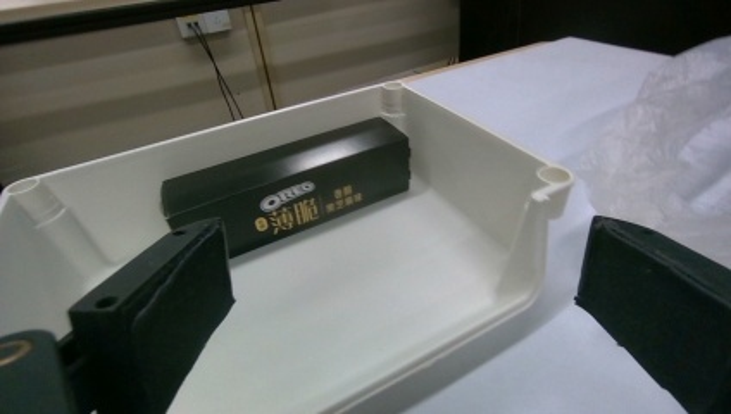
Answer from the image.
The spot at pixel [374, 87] is how far from the camera (m)? Tell me briefly. -> Maybe 0.325 meters.
How far is it from the Oreo box at [293, 195] over to the spot at pixel [180, 45] (m)? Answer in a sentence. If it isn't there, say 'None'. -> I get 1.258 meters.
Checking: how far is the spot at pixel [385, 335] from the spot at pixel [104, 180] (m)? Tell me briefly. -> Estimated: 0.225 meters.
